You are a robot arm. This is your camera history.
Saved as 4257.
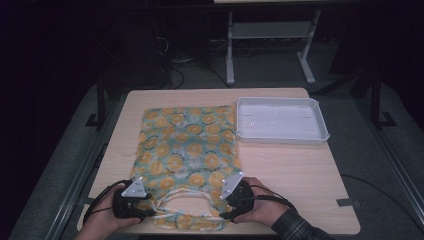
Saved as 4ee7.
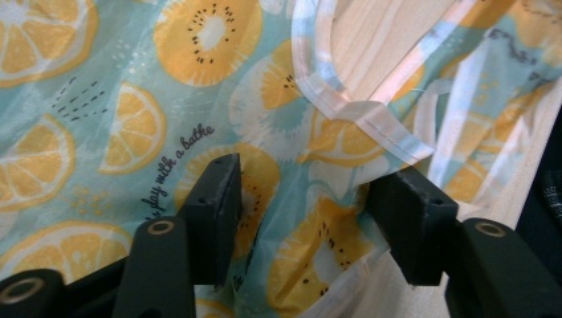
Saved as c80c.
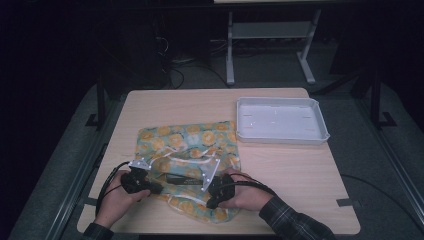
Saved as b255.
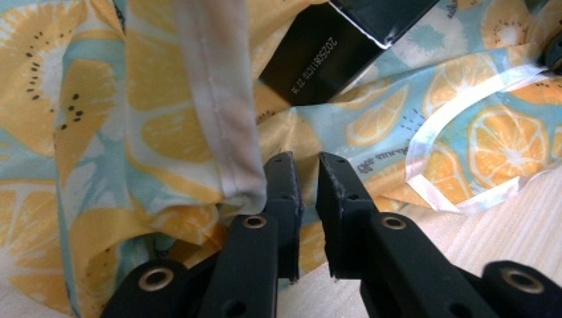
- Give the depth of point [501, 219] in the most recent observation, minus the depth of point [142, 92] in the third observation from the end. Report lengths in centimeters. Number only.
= 3.7
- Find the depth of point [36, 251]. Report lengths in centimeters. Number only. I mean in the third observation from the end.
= 9.1
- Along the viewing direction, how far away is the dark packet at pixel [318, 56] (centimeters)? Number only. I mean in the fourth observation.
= 10.6
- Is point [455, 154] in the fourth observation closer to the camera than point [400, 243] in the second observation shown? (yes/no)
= No
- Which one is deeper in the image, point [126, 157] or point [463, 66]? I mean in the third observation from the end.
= point [463, 66]
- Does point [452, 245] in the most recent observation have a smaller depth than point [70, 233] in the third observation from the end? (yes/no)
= No
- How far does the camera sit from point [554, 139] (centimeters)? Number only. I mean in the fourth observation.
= 14.0
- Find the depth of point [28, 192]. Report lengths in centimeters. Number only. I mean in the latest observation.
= 9.3
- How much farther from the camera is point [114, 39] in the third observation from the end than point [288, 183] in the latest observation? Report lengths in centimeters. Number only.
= 2.2
